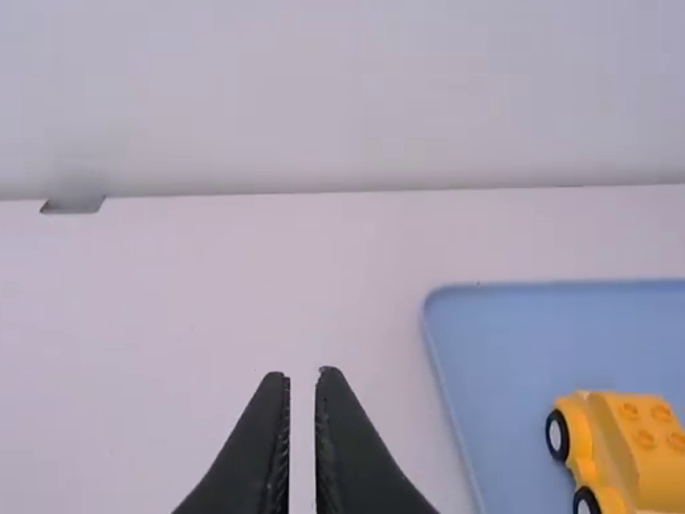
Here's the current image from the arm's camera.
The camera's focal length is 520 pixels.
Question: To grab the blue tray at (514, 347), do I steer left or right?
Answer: That's right.

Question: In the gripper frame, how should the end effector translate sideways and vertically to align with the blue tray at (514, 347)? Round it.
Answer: The gripper should go 16 cm to the right and 20 cm down.

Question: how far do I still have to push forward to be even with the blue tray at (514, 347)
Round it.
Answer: Close to 24 cm.

